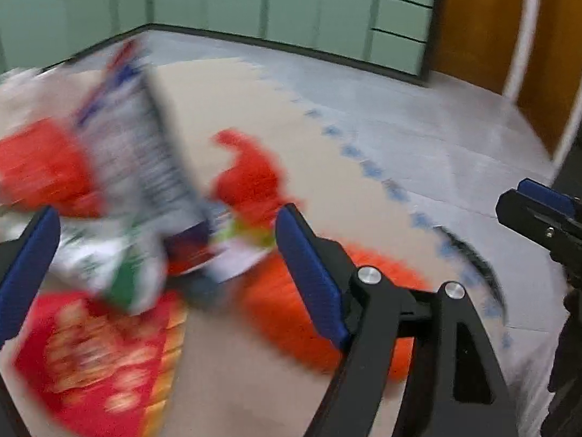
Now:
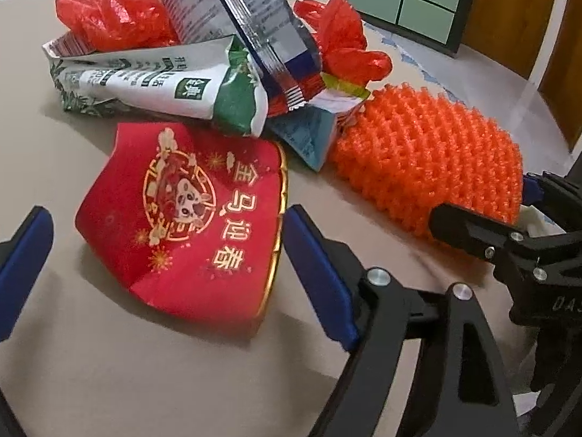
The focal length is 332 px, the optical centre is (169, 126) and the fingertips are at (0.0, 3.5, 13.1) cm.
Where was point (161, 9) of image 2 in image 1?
[77, 167]
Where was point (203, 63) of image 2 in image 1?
[104, 237]
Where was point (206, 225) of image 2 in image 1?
[109, 374]
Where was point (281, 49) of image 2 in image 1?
[177, 220]
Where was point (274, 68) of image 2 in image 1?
[172, 236]
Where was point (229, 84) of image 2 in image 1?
[118, 269]
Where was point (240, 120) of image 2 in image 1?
[127, 303]
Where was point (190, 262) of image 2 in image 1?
[96, 402]
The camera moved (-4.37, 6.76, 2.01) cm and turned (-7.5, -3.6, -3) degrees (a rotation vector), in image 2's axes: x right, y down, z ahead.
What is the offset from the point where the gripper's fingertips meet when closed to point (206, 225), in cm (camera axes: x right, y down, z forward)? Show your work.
Same point in image 1: (109, 374)
Lens distortion: too large to triangulate
Depth by eye ≈ 12.6 cm
Right of the camera ≈ 1.5 cm
Down from the camera ≈ 3.9 cm
Offset = (right, down, depth) - fingertips = (1.5, 3.9, 12.6) - (0.0, 3.5, 13.1) = (1.5, 0.4, -0.5) cm
Between the fingers? yes
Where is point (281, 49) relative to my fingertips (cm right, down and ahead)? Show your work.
Same point in image 1: (177, 220)
Lens distortion: small
With the camera's turn undone = (177, 220) rotated by (7.5, 3.6, 3) degrees = (194, 176)
Shift in y = 176 - 49 = 127 px
Pixels from centre = 176 - 126 = 50 px
Depth = (focal length × move down - pixels from centre × move ahead) / shift = (332 × 6.76 - 50 × 2.01) / 127 = (2244.32 - 100.5) / 127 = 2143.82 / 127 = 16.9 cm
Right of the camera ≈ 6.0 cm
Down from the camera ≈ -4.2 cm
Offset = (right, down, depth) - fingertips = (6.0, -4.2, 16.9) - (0.0, 3.5, 13.1) = (6.0, -7.7, 3.8) cm
Between the fingers? no
